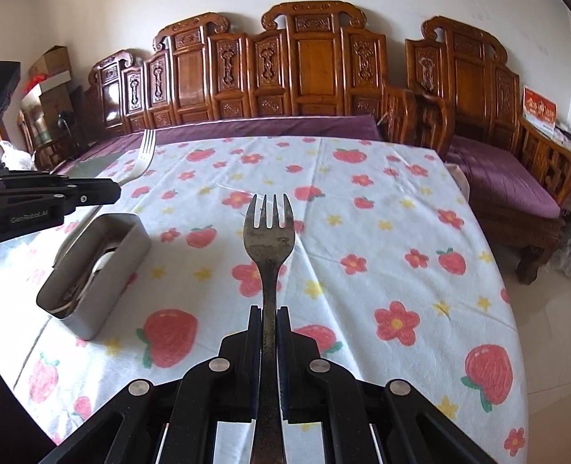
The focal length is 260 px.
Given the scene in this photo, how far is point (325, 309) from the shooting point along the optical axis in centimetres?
28.0

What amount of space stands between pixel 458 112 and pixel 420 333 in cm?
127.2

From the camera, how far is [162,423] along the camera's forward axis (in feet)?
0.180

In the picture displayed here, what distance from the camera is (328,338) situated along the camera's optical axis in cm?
25.3

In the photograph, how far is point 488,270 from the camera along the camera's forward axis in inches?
11.70

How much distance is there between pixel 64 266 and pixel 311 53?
1.306 meters

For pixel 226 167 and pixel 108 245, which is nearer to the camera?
pixel 108 245

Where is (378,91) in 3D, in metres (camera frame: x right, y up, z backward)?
(0.460, 0.687, -1.069)

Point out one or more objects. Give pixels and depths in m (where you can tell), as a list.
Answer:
- utensil box (119, 271): 0.308 m
- sofa cushions (496, 174)

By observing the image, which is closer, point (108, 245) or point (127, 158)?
point (108, 245)

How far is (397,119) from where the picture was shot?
78.0cm

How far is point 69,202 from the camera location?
0.122 meters

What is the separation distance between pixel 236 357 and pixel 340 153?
1.875 feet

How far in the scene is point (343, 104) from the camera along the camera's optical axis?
45.17 inches

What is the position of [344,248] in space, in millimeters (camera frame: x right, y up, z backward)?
(82, -22, -352)

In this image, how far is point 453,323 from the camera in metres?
0.247

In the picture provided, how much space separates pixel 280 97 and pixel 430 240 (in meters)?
1.125

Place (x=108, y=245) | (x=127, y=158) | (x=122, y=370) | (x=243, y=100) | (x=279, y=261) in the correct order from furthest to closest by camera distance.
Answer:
(x=243, y=100), (x=127, y=158), (x=108, y=245), (x=122, y=370), (x=279, y=261)
